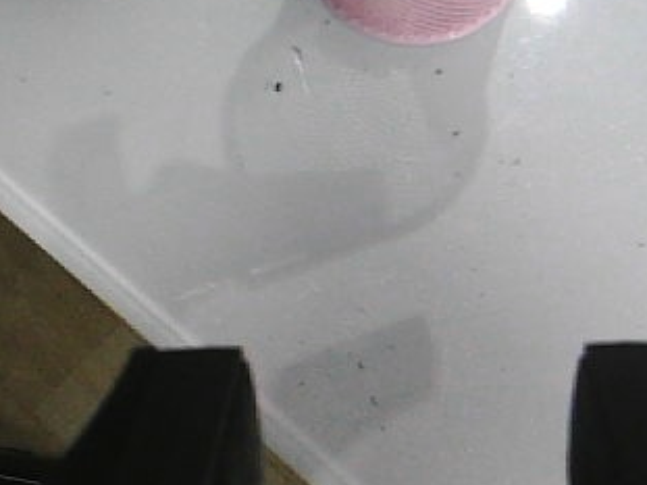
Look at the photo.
Find the depth of the spot at pixel (508, 219). Measure in cm. A rough figure will do. Return JSON.
Answer:
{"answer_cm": 34}
How far away does the spot at pixel (596, 128) sit from the point where this was shot (cm)? A rough figure will do. Return JSON.
Answer:
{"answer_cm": 35}
distance camera the spot at pixel (165, 332)
Measure in cm. A rough figure will do. Return JSON.
Answer:
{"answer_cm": 34}
How much is the distance from the spot at pixel (508, 219) to the spot at pixel (596, 128) (cm)? A rough figure will do. Return JSON.
Answer:
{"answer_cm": 5}
